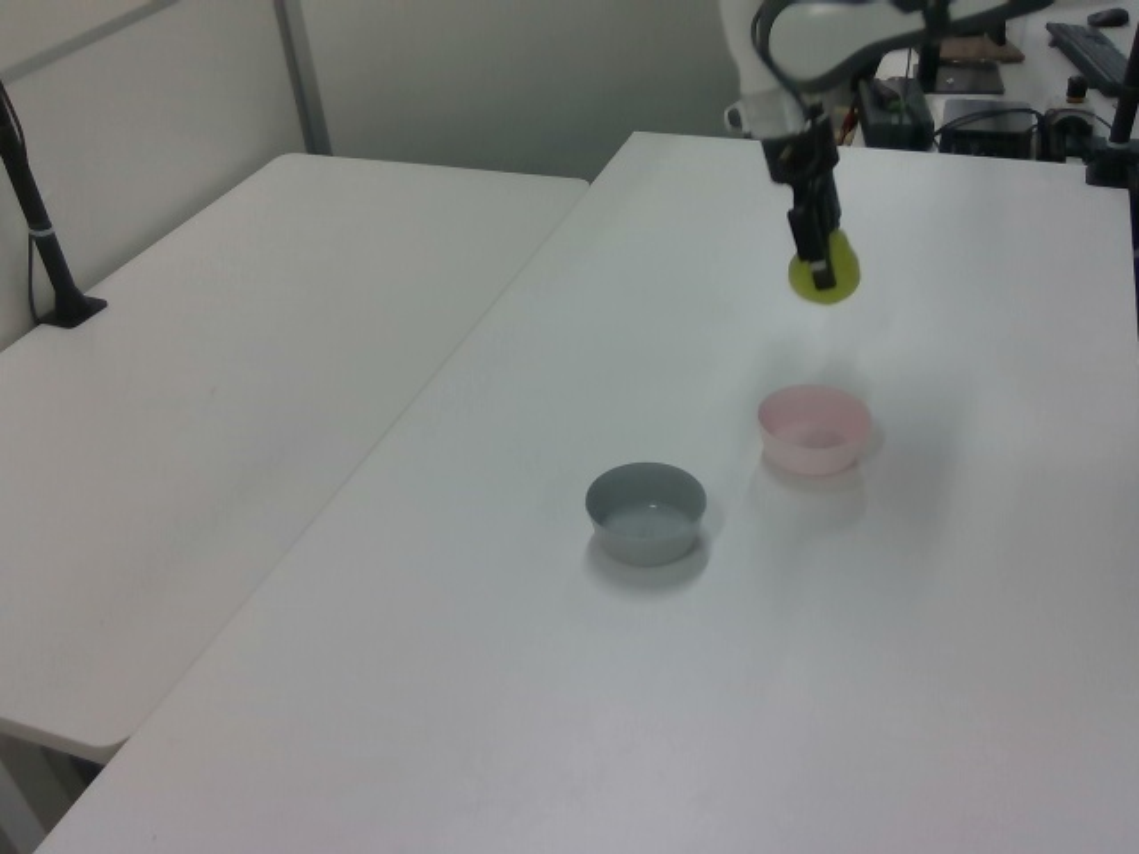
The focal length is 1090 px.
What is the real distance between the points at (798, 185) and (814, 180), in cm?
1.7
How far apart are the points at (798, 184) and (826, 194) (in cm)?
3.8
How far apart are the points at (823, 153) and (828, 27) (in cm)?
19.7
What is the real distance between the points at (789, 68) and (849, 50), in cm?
5.5
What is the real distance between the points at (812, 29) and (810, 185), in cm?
21.5
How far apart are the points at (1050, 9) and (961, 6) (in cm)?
7.1
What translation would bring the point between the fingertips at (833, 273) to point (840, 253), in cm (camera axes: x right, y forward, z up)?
1.3, 2.0, 2.5
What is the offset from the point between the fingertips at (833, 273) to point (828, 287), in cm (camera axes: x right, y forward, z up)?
-1.3, -3.1, -2.0
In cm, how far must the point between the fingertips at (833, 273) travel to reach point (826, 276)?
4.9
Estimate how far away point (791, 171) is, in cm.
113.2
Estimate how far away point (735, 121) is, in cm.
118.0
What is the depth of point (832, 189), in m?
1.172
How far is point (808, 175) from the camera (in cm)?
112.7
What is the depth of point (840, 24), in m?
0.935
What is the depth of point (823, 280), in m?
1.175
